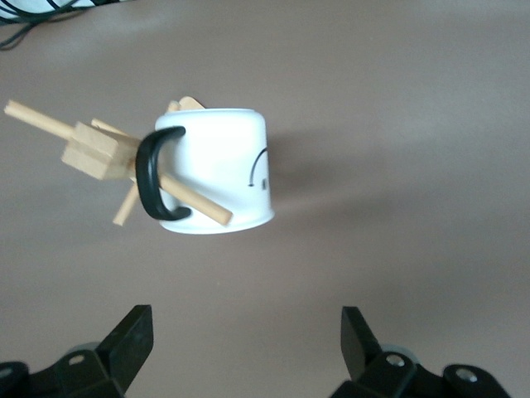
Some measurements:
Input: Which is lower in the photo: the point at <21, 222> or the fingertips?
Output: The fingertips.
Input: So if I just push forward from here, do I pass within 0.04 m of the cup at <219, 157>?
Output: No.
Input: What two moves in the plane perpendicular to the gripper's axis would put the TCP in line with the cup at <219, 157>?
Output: 2.3 cm to the left; 8.8 cm up.
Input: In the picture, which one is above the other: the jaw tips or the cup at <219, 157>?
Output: The cup at <219, 157>.
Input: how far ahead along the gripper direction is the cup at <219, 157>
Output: Roughly 6.5 cm.
